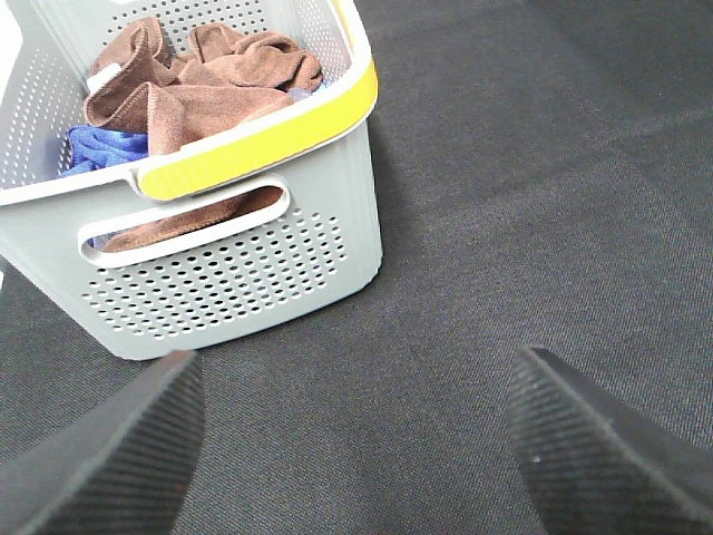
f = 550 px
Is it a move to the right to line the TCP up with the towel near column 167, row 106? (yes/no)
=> No.
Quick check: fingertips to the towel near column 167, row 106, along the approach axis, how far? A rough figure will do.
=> ~31 centimetres.
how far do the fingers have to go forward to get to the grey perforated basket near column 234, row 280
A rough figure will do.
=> ~24 centimetres.
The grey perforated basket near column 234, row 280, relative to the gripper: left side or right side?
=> Left.
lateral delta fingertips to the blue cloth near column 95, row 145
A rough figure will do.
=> Left: 22 centimetres.
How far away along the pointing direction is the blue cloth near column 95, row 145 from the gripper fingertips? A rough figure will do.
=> ~39 centimetres.
